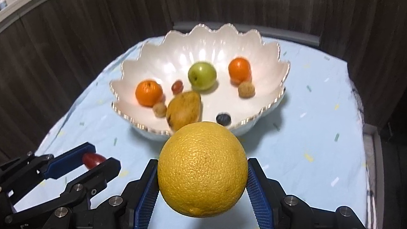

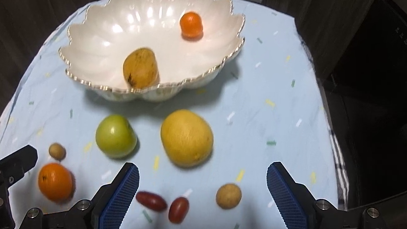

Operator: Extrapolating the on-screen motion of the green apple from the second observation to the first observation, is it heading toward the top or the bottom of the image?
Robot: The top.
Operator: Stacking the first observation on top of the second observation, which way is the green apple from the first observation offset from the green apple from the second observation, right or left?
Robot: Right.
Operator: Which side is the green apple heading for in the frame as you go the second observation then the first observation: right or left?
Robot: Right.
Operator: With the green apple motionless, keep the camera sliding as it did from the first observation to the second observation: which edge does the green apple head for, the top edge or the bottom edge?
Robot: The bottom edge.
